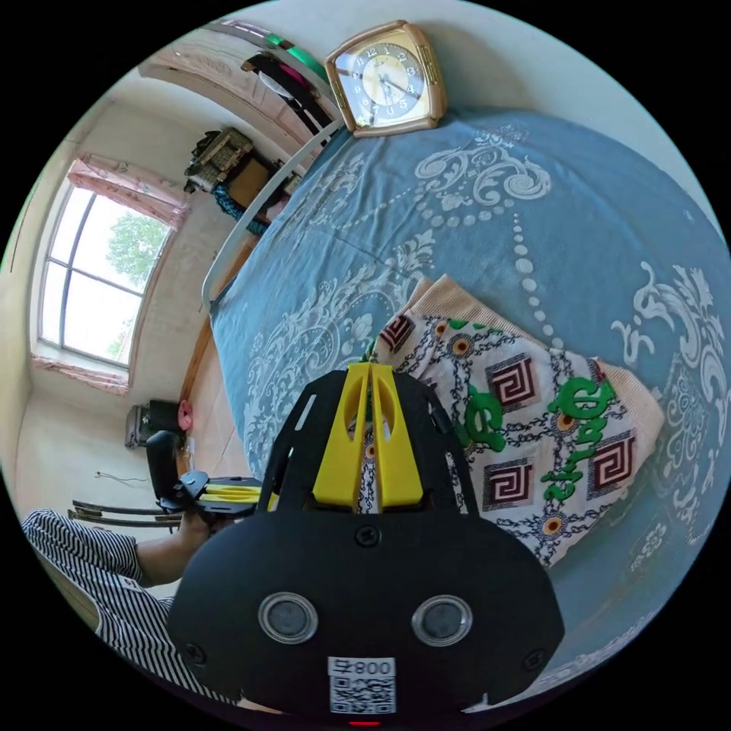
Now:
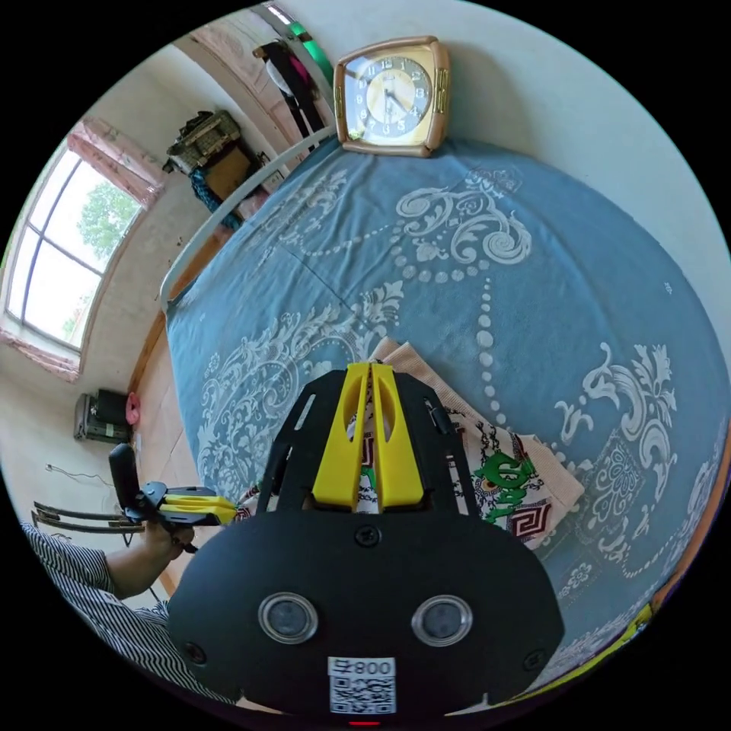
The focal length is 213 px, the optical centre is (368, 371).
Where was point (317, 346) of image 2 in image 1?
[356, 303]
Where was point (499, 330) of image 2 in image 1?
[538, 257]
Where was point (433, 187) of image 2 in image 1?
[447, 150]
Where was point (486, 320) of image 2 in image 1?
[523, 248]
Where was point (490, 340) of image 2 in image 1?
[530, 266]
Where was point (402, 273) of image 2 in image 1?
[430, 223]
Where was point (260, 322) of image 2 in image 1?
[300, 295]
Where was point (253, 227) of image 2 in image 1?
[282, 221]
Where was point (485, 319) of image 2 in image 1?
[521, 248]
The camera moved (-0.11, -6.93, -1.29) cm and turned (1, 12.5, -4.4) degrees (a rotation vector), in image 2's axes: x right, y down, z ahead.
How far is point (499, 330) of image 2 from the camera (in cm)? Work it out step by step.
In image 1: (538, 257)
Lens distortion: too large to triangulate
Depth ≈ 25.1 cm
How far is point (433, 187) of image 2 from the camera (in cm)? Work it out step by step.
In image 1: (447, 150)
Lens distortion: too large to triangulate
Depth ≈ 35.4 cm
